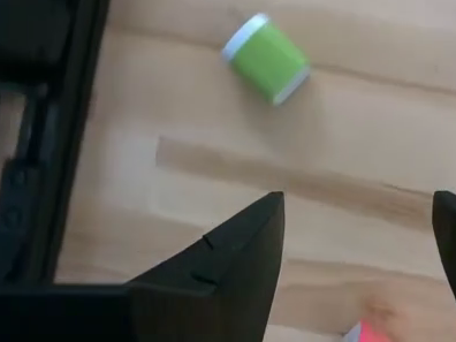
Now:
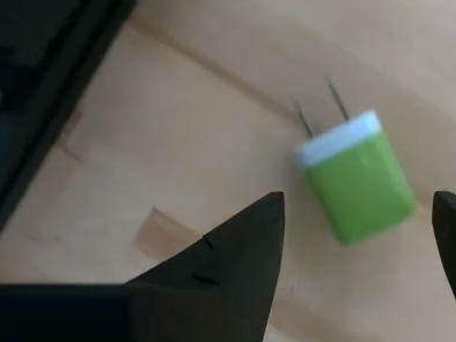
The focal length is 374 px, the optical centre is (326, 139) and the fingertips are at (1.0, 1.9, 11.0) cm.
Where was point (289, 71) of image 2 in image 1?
[214, 20]
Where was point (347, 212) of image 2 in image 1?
[265, 79]
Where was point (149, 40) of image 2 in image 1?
[123, 33]
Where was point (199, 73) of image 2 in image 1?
[160, 42]
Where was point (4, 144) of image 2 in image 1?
[56, 119]
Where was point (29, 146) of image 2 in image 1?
[72, 124]
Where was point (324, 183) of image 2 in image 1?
[243, 65]
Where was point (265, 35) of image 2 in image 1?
[192, 3]
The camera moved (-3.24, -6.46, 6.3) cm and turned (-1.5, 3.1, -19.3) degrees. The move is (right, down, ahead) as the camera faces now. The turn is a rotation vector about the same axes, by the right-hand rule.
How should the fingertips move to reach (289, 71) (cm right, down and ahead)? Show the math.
Same point in image 1: (214, 20)
Lens distortion: small
Corrected for the turn = (214, 20) rotated by (1.5, -3.1, 19.3) degrees = (240, -27)
Parallax in y = -27 − 71 = -98 px
Pixels from centre = -27 − 139 = -166 px
Depth = (focal length × move down − pixels from centre × move ahead) / parallax = (374 × (-6.46) − (-166) × 6.3) / (-98) = (-2416.04 − (-1045.8)) / (-98) = -1370.24 / (-98) = 14.0 cm
Right of the camera = (x − centre x) × depth / focal length = (289 − 326) × 14.0 / 374 = -1.4 cm
Down from the camera = (y − centre y) × depth / focal length = (71 − 139) × 14.0 / 374 = -2.5 cm
From the fingertips = (right, down, depth) − fingertips = (-1.4, -2.5, 14.0) − (1.0, 1.9, 11.0) = (-2.4, -4.4, 3.0) cm
Between the fingers? no
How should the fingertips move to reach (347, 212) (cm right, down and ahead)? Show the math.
Same point in image 1: (265, 79)
Lens distortion: small
Corrected for the turn = (265, 79) rotated by (1.5, -3.1, 19.3) degrees = (269, 48)
Parallax in y = 48 − 212 = -164 px
Pixels from centre = 48 − 139 = -91 px
Depth = (focal length × move down − pixels from centre × move ahead) / parallax = (374 × (-6.46) − (-91) × 6.3) / (-164) = (-2416.04 − (-573.3)) / (-164) = -1842.74 / (-164) = 11.2 cm
Right of the camera = (x − centre x) × depth / focal length = (347 − 326) × 11.2 / 374 = 0.6 cm
Down from the camera = (y − centre y) × depth / focal length = (212 − 139) × 11.2 / 374 = 2.2 cm
From the fingertips = (right, down, depth) − fingertips = (0.6, 2.2, 11.2) − (1.0, 1.9, 11.0) = (-0.4, 0.3, 0.2) cm
Between the fingers? yes
